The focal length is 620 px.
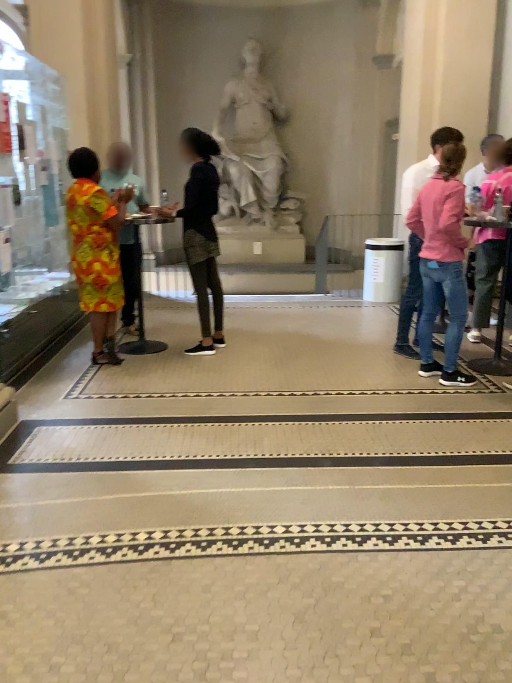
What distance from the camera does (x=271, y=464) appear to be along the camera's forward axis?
3.13 m

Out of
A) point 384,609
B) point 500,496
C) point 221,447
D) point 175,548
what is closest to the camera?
point 384,609

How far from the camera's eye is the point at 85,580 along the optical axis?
2.26 metres

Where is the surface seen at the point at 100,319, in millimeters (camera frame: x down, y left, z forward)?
(-167, 1188, 4718)

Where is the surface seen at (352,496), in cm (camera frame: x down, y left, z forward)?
(70, -44, 280)

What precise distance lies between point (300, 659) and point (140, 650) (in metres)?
0.49

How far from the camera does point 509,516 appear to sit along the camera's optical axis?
2.61 m

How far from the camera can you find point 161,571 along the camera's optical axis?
7.58 ft

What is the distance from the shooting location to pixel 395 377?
4.47 m

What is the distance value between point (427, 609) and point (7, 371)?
3.32 metres

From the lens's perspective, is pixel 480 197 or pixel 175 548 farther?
pixel 480 197

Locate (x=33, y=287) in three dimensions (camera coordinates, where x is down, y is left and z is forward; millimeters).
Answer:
(-411, 1702, 4730)

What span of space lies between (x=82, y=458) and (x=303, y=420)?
129cm

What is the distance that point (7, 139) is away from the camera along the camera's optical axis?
14.4ft

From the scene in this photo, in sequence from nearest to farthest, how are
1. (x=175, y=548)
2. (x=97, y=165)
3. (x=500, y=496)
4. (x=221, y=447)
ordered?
(x=175, y=548) < (x=500, y=496) < (x=221, y=447) < (x=97, y=165)

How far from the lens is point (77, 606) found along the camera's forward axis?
2.13 metres

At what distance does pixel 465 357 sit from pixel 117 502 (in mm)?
3186

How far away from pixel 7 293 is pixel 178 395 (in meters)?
1.45

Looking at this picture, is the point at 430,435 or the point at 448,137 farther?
the point at 448,137

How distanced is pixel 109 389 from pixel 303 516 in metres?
2.08

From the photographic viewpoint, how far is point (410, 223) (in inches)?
172

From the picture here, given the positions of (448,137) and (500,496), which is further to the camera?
(448,137)

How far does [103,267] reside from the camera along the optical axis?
14.8ft
